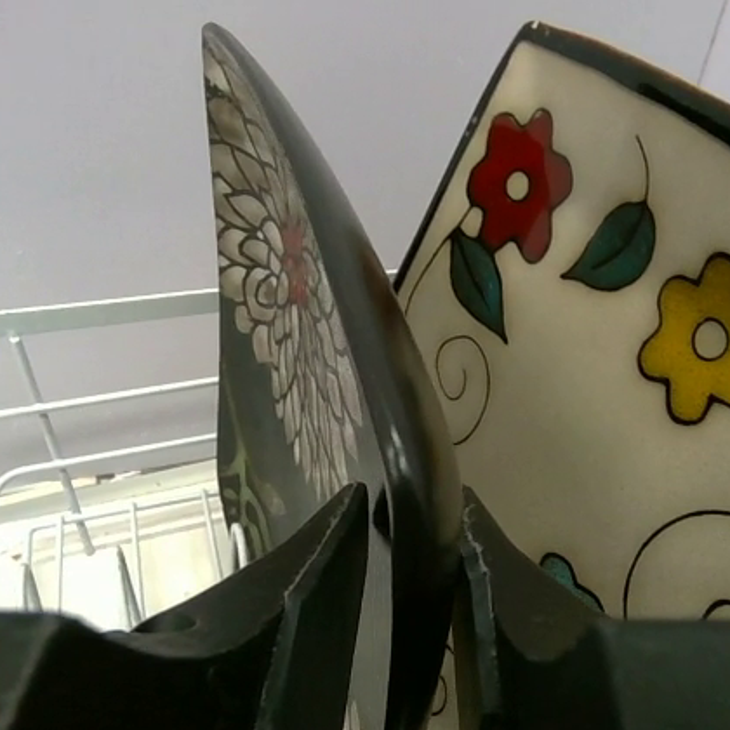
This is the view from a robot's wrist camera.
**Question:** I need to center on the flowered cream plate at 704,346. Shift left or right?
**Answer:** right

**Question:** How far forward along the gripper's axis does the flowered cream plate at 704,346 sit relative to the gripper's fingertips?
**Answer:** Roughly 20 mm ahead of the tips.

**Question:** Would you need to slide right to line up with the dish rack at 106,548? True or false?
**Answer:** False

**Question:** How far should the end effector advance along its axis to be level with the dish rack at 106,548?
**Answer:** That'd be 72 mm.

